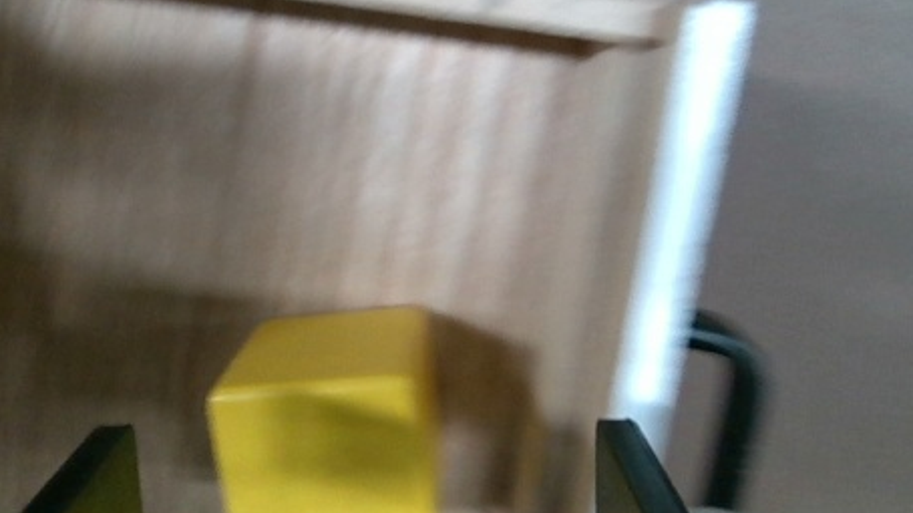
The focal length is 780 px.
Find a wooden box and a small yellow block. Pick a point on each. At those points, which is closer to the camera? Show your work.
Wooden box: pixel (216, 129), depth ≈ 20.9 cm
Small yellow block: pixel (322, 409), depth ≈ 16.6 cm
Depths: 16.6 < 20.9
Closer to the camera: small yellow block
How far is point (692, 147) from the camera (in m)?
0.148
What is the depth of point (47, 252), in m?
0.219
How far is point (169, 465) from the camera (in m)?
0.225
